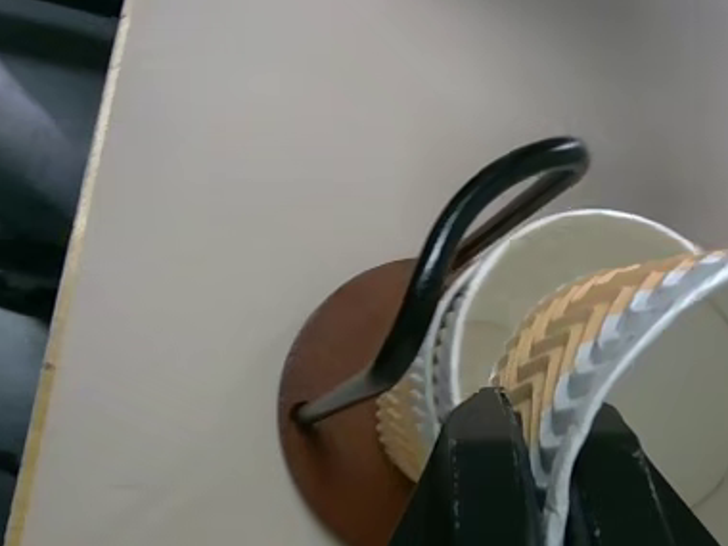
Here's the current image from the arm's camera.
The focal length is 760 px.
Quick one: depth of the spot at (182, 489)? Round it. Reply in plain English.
Depth: 9 inches.
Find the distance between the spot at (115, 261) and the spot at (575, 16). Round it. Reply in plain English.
The distance is about 8 inches.
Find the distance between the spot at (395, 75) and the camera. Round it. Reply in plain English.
Roughly 11 inches from the viewpoint.
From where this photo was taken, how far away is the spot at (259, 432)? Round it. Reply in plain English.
Estimated at 10 inches.
